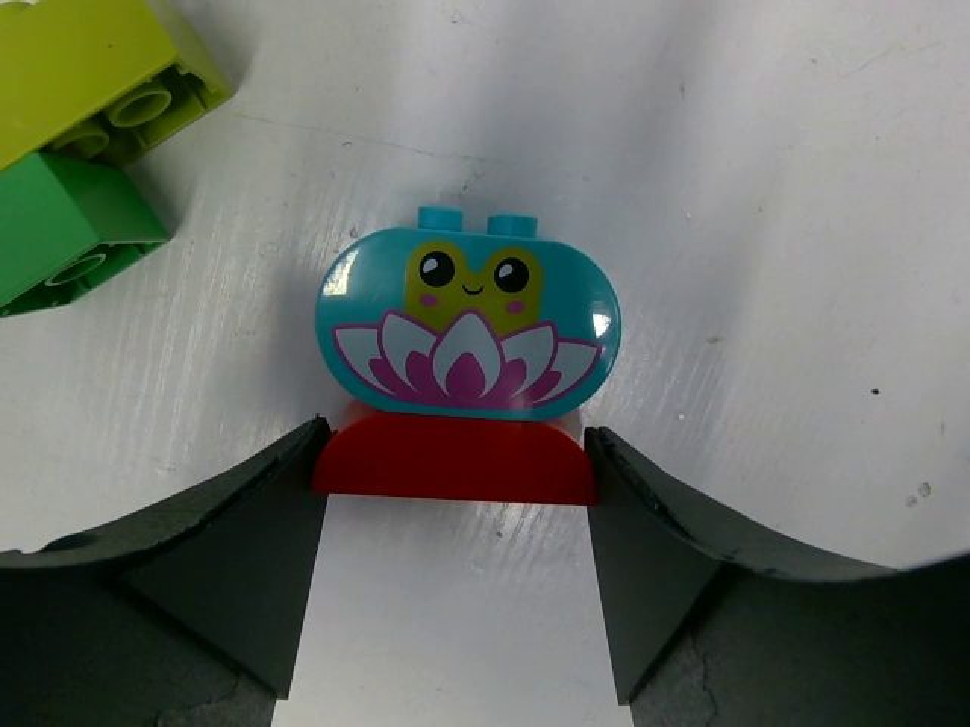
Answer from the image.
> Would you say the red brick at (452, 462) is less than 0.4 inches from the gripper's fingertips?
No
